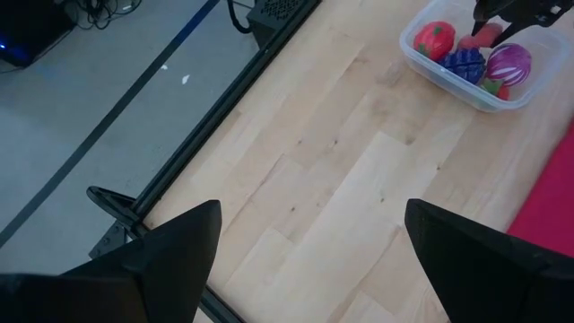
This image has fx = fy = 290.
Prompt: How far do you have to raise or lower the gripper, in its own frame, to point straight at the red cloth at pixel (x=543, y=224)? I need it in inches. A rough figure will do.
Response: Down: 5 inches

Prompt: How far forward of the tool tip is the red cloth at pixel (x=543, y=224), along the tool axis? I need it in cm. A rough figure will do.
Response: 19 centimetres

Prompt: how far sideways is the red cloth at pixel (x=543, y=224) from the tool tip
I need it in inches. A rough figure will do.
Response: Right: 11 inches

